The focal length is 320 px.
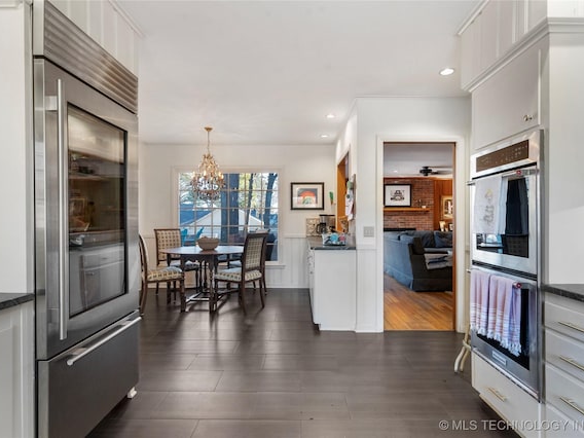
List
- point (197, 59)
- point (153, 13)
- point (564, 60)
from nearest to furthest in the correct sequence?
1. point (564, 60)
2. point (153, 13)
3. point (197, 59)

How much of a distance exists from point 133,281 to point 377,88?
2.93 meters

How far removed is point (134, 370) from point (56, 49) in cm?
196

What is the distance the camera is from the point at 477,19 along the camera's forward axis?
2.12 m

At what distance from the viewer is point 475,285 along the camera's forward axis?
2034 millimetres

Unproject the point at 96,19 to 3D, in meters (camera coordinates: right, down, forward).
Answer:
(-1.12, -1.14, 1.87)

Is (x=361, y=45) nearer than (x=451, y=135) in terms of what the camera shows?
Yes

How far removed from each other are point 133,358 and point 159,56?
92.3 inches

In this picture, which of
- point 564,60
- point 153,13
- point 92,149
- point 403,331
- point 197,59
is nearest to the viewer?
point 564,60

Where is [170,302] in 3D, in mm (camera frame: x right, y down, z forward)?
(-1807, 1247, 4845)

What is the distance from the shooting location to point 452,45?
2528 millimetres

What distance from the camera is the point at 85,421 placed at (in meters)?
1.71

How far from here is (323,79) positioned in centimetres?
314

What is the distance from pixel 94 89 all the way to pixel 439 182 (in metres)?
9.72

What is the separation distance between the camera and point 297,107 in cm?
393

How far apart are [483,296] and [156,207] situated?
5466 millimetres

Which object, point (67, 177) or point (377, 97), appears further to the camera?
point (377, 97)

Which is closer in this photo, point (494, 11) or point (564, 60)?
point (564, 60)

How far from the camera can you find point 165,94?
352 centimetres

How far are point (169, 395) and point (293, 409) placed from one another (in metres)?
0.90

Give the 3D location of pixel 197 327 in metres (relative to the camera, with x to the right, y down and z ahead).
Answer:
(-1.08, 1.25, 3.74)

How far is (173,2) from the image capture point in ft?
6.71

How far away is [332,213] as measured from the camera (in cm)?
588
